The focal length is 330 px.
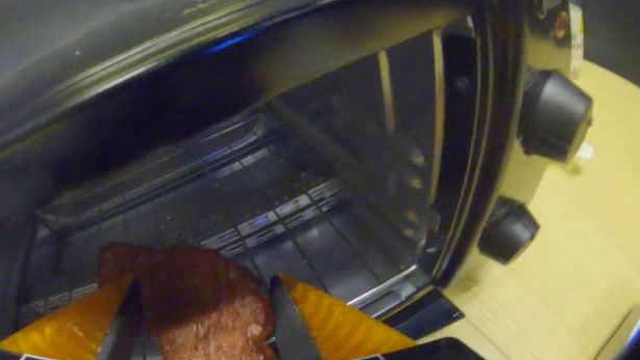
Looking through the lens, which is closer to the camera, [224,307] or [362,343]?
[362,343]

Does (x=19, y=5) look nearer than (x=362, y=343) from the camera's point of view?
No

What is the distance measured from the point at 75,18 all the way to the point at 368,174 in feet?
1.297

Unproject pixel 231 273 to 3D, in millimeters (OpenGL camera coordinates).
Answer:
(-38, -50, -146)

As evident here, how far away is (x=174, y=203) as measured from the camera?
23.1cm

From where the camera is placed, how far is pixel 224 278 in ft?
0.471

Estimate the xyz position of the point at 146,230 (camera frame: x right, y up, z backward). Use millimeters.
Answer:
(-118, -44, -210)

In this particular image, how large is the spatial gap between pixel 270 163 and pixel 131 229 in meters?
0.119

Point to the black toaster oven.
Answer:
(200,53)

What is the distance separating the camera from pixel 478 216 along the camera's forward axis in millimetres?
128

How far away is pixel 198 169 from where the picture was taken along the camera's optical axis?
0.259 meters

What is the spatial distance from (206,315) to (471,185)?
0.124 m

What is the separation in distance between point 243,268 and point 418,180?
0.092 metres

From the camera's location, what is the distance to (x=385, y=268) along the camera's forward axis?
17.1cm

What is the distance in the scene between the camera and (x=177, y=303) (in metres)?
0.134

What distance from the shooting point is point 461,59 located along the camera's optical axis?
86 mm

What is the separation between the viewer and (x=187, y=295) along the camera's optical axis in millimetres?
137

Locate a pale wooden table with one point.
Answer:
(584,271)

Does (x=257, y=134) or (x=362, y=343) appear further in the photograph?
(x=257, y=134)
